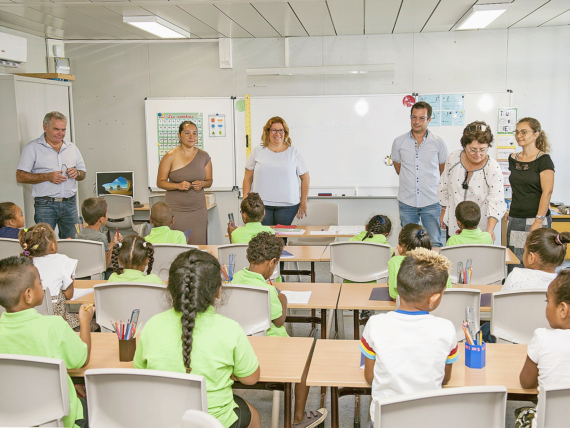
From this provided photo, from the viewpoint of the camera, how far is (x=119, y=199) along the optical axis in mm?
6647

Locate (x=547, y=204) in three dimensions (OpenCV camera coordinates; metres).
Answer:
(2.02, -0.08, 4.01)

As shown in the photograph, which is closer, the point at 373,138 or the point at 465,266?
the point at 465,266

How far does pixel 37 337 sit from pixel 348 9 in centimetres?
441

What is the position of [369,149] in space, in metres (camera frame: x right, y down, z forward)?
(1.09, -0.83, 6.78)

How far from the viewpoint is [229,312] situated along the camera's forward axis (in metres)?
2.66

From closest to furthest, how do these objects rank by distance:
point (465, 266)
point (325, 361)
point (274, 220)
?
point (325, 361) → point (465, 266) → point (274, 220)

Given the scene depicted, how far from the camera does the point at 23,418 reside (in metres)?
1.83

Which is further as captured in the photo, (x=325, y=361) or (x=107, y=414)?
(x=325, y=361)

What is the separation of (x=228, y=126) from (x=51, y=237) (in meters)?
4.15

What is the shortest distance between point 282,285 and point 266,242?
2.15ft

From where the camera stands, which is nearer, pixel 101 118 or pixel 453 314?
pixel 453 314

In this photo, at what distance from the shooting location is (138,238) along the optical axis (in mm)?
3013

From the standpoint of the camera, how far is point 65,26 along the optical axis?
19.7 ft

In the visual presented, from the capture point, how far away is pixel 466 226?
374 cm

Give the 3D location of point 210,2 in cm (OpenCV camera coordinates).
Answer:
(-69, -194, 481)

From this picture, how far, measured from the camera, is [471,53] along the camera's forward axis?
6.47m

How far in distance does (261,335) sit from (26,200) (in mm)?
4066

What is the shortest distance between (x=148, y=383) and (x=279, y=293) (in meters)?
1.31

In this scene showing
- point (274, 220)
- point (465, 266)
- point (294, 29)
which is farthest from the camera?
point (294, 29)

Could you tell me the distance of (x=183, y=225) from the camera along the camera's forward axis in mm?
5014

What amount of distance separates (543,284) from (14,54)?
5569 millimetres

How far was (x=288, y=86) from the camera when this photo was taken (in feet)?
22.4
